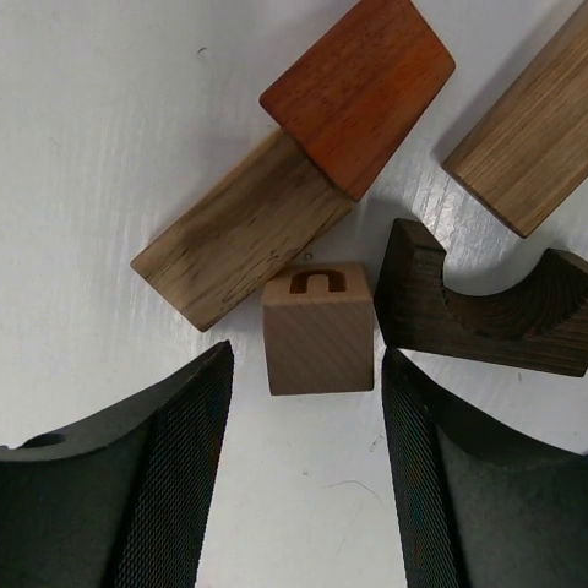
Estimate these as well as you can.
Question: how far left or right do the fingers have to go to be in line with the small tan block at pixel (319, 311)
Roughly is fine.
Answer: Right by 5mm.

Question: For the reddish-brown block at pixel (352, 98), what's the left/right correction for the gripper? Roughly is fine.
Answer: Right by 12mm.

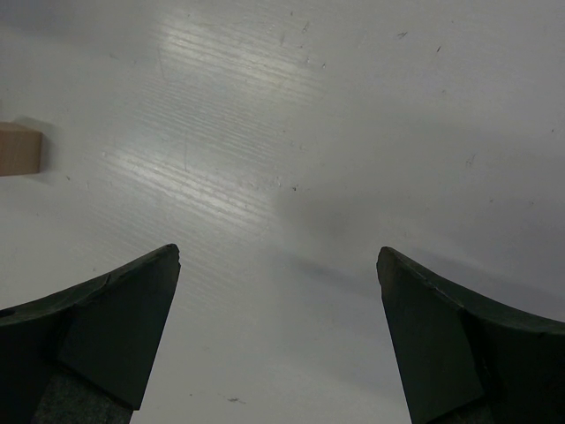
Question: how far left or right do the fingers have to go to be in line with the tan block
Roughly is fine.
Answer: Left by 174mm.

